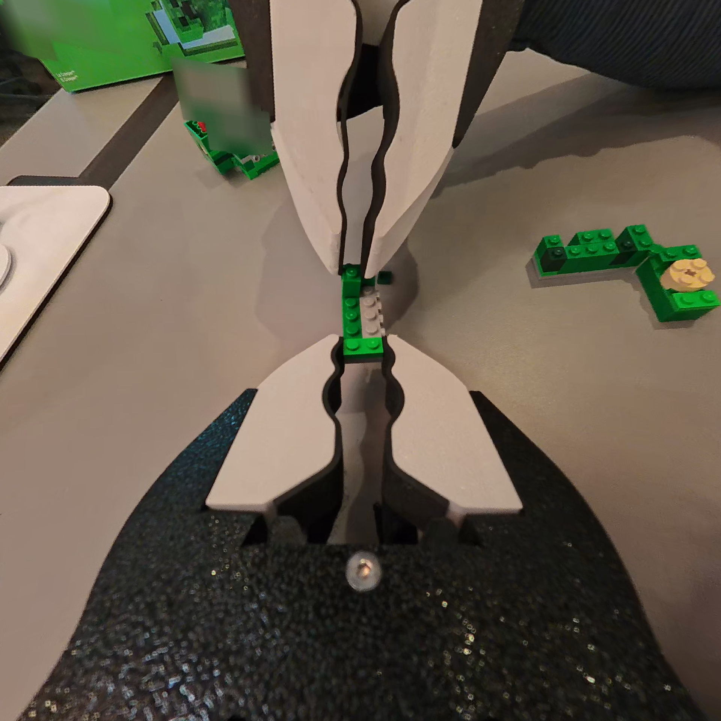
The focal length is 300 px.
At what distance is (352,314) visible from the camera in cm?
13.0

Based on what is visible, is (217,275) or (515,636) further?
(217,275)

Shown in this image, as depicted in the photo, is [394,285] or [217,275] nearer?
[394,285]

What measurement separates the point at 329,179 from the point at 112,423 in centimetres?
17.7

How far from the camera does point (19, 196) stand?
27.7 centimetres

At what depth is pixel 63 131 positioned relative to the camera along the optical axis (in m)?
0.325

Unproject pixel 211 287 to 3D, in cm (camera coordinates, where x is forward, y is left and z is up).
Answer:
(20.4, 10.0, 4.9)

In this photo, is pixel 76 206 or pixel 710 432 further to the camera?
pixel 76 206

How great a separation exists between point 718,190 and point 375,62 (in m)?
0.208

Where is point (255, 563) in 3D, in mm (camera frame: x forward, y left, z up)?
(50, 17, -34)

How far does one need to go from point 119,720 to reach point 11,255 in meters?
0.343

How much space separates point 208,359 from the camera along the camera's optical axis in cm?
18.1

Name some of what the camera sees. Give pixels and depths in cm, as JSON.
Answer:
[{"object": "green-and-grey brick strip", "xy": [357, 310], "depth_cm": 13.3}]

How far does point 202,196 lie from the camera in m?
0.245

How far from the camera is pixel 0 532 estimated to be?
156mm

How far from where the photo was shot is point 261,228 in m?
0.219

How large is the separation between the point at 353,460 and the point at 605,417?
4.57 inches

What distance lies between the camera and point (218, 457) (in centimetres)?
7.3
